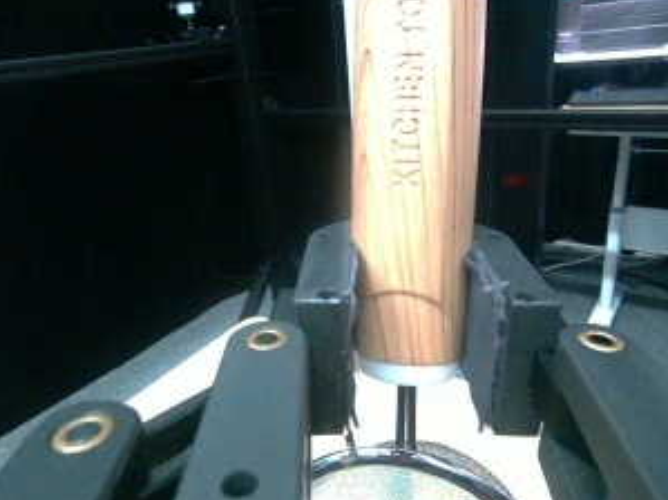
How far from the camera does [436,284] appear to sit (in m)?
0.092

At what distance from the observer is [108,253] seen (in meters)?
1.514

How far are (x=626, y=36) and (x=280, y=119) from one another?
1000 millimetres

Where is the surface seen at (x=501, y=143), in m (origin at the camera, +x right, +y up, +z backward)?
(0.567, 0.359, -1.612)

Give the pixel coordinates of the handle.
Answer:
(416, 143)

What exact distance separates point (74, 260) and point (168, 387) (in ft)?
3.298

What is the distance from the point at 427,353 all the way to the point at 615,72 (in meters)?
1.619

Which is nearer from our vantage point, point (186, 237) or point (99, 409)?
point (99, 409)

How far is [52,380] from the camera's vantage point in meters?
1.472

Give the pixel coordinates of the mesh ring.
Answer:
[403, 483]

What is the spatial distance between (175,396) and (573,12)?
1.449 metres

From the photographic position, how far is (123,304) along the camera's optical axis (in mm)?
1602

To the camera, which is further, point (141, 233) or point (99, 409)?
point (141, 233)

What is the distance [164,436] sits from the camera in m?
0.066

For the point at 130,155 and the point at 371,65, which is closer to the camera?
the point at 371,65

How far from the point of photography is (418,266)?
3.59 inches

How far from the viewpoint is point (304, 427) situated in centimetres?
5.6

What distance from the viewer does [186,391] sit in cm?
59.3

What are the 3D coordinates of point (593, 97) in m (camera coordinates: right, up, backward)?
(0.687, 0.406, -1.245)
